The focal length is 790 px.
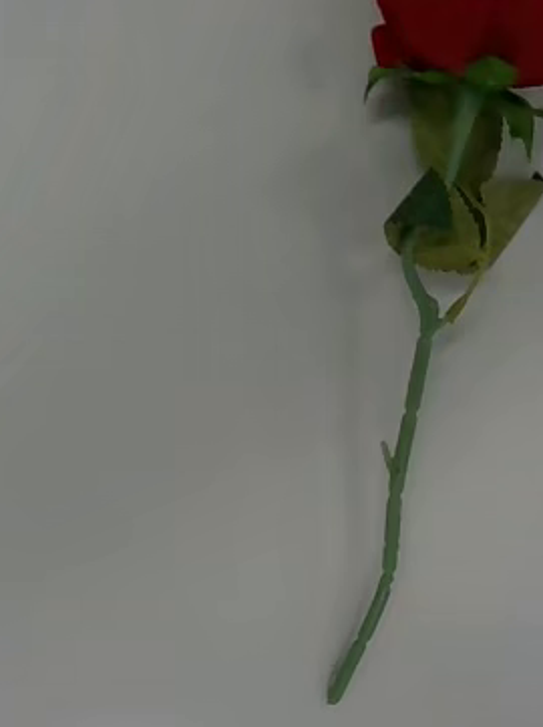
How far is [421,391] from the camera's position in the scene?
294mm

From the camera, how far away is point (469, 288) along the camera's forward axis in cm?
30.4

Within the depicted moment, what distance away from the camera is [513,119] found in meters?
0.287

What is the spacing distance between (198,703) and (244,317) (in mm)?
158

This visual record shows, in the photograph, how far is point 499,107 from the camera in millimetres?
280

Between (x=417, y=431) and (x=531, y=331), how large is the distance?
0.203 ft

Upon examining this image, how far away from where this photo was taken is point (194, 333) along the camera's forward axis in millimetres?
297

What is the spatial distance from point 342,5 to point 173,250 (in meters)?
0.110

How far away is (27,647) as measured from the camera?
1.007 feet

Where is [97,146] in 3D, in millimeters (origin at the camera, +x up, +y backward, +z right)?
(78, -281, -62)

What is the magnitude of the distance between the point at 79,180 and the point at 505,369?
0.181 metres

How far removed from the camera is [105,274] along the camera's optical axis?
0.288 m

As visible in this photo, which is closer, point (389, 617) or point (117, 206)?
point (117, 206)

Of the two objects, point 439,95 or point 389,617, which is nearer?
point 439,95

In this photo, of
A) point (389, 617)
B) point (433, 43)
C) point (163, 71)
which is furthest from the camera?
point (389, 617)

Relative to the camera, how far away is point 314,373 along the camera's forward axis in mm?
307

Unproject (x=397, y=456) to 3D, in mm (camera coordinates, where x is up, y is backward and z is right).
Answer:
(-35, -305, 48)

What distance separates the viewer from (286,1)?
283 mm

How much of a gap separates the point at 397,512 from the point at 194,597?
0.285 feet

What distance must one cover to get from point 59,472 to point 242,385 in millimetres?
76

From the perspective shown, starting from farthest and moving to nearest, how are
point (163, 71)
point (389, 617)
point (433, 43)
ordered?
point (389, 617), point (163, 71), point (433, 43)

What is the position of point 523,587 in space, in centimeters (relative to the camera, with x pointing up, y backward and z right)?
(-9.5, -33.7, 10.7)
